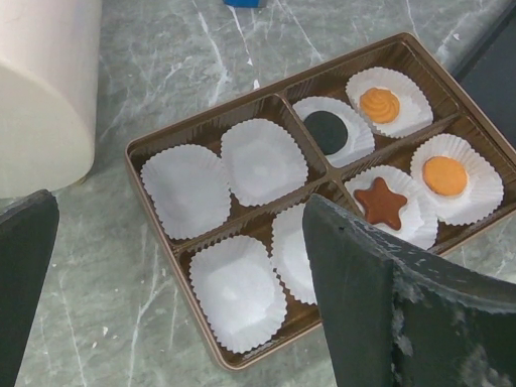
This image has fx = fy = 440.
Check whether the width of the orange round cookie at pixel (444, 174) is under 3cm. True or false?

false

